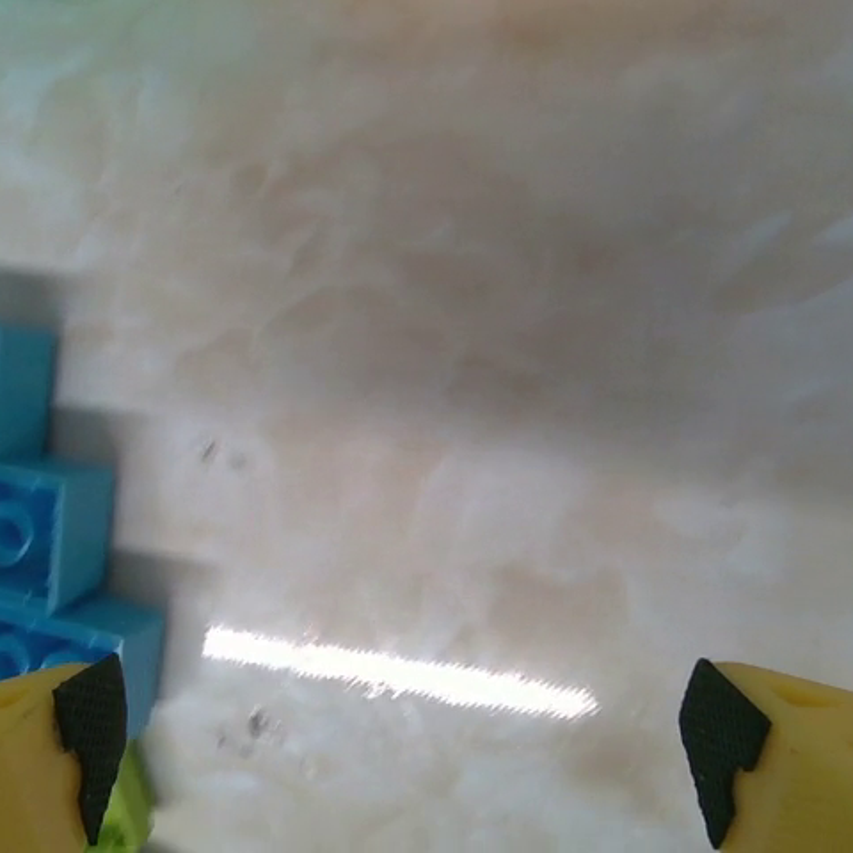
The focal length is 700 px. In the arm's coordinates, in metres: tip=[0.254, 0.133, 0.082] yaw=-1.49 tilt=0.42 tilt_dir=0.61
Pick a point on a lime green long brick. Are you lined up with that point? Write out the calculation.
Lime green long brick: pixel (137, 804)
Going straight down, the gripper lands at: (467, 555)
Gap right in the picture: about -0.086 m
Gap up in the picture: about -0.070 m
Picture right, in the arm's axes = (cos(yaw), sin(yaw)) = (cos(-1.49), sin(-1.49)) = (0.081, -0.997)
Picture up, in the arm's axes = (-sin(yaw), cos(yaw)) = (0.997, 0.081)
Move = gap right * picture right + gap up * picture up = -0.086 * (0.081, -0.997) + (-0.070) * (0.997, 0.081) = (-0.077, 0.080) m
Target = tip + move = (0.254, 0.133) + (-0.077, 0.080) = (0.177, 0.213) m
Length of the move = sqrt((-0.077)^2 + 0.080^2) = 0.111 m
Lined up (within 0.02 m)? 0.111 >= 0.02, so no
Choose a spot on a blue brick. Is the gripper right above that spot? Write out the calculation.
Blue brick: pixel (7, 532)
Going straight down, the gripper lands at: (467, 555)
Gap right in the picture: about -0.110 m
Gap up in the picture: about 0.005 m
Picture right, in the arm's axes = (cos(yaw), sin(yaw)) = (cos(-1.49), sin(-1.49)) = (0.081, -0.997)
Picture up, in the arm's axes = (-sin(yaw), cos(yaw)) = (0.997, 0.081)
Move = gap right * picture right + gap up * picture up = -0.110 * (0.081, -0.997) + 0.005 * (0.997, 0.081) = (-0.004, 0.110) m
Target = tip + move = (0.254, 0.133) + (-0.004, 0.110) = (0.250, 0.243) m
Length of the move = sqrt((-0.004)^2 + 0.110^2) = 0.110 m
Lined up (within 0.02 m)? 0.110 >= 0.02, so no
